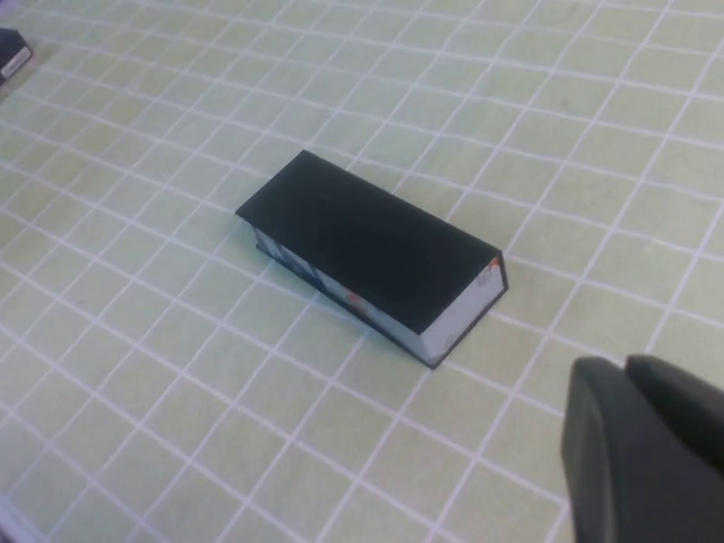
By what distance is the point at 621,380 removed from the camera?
0.350 ft

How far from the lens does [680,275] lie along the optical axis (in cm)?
40.3

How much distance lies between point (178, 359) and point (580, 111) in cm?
33.9

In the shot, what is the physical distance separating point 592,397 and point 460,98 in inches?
19.13

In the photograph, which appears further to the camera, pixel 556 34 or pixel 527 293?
pixel 556 34

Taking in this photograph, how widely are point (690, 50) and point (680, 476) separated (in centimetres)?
52.1

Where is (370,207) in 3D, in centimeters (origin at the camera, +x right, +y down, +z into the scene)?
(0.7, -5.0, 43.7)

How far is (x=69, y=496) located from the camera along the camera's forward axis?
0.42 metres

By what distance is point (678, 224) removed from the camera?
1.395 feet

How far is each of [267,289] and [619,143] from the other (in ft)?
0.87

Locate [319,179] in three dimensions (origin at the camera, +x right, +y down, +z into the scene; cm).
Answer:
(-2.7, -7.3, 46.5)

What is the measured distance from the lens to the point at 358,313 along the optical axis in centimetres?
43.1

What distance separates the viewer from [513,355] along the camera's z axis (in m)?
0.40

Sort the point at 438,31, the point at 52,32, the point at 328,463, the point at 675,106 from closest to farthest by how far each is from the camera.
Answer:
1. the point at 328,463
2. the point at 675,106
3. the point at 438,31
4. the point at 52,32

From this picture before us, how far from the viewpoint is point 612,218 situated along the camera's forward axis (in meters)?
0.44

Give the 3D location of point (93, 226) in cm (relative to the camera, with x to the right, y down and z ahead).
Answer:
(-22.5, -5.0, 58.3)

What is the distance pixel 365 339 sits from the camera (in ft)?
1.42

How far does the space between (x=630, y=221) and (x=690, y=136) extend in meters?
0.08

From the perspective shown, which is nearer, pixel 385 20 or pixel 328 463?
pixel 328 463

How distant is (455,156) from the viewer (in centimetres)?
51.6

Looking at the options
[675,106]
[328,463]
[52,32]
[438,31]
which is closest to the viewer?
[328,463]

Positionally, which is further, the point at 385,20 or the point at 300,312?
the point at 385,20

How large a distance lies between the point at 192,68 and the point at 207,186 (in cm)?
19.2
